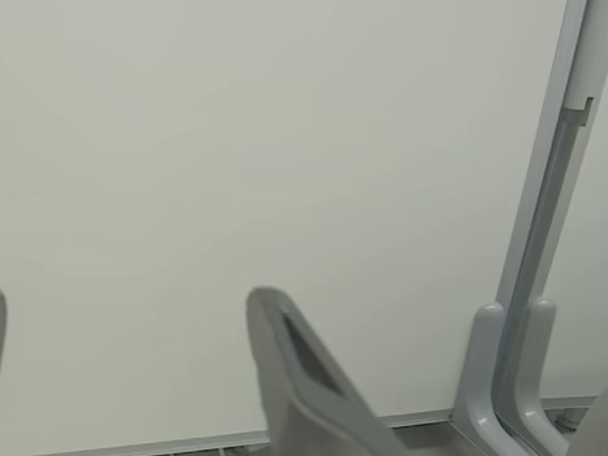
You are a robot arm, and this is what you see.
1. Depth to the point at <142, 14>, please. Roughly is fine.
61 cm
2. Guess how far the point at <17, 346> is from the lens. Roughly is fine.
66 cm
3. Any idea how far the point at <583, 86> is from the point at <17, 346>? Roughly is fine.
72 cm
